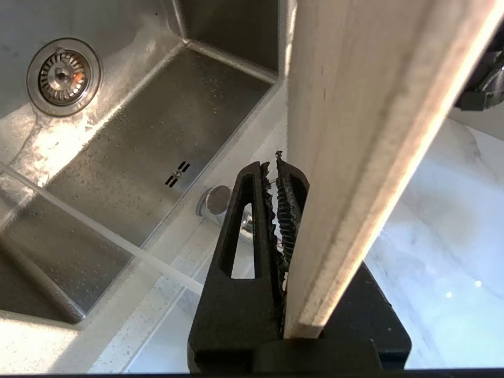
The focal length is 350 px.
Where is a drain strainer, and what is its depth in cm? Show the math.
Pixel: (64, 65)
Opposite edges: (63, 38), (63, 115)
Size in the image = 115 - 38 = 77 px
Actual size: about 11.1 cm
Depth = focal length * actual size / size in the image = 350 * 11.1 / 77 = 50.5 cm
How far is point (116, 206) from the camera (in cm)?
53.0
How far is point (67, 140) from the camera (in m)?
0.545
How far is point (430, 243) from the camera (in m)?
0.568
